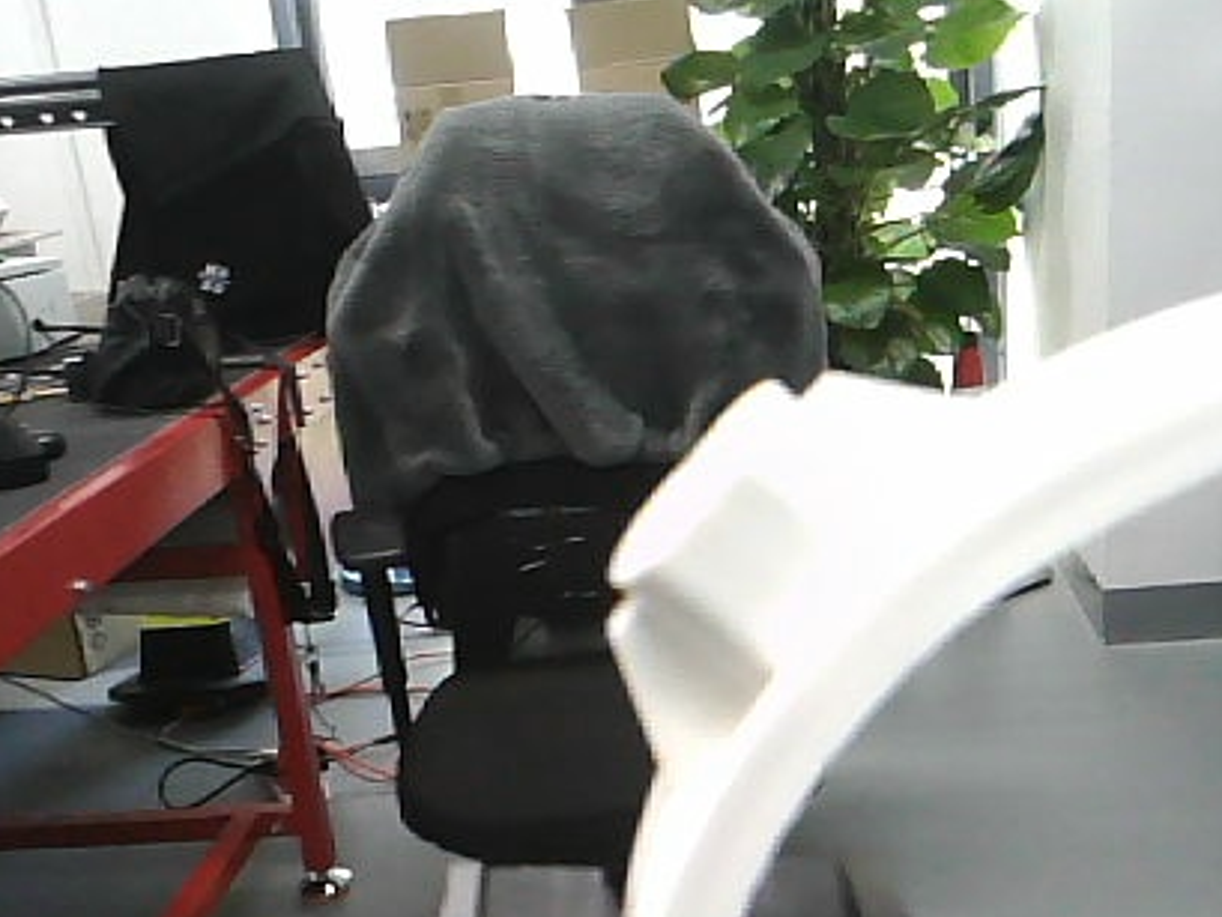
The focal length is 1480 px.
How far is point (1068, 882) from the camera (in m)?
2.043
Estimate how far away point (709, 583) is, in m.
0.089
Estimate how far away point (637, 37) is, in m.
2.917
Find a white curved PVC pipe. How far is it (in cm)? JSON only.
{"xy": [844, 521], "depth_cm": 8.6}
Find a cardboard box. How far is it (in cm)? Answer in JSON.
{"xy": [452, 64], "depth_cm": 295.9}
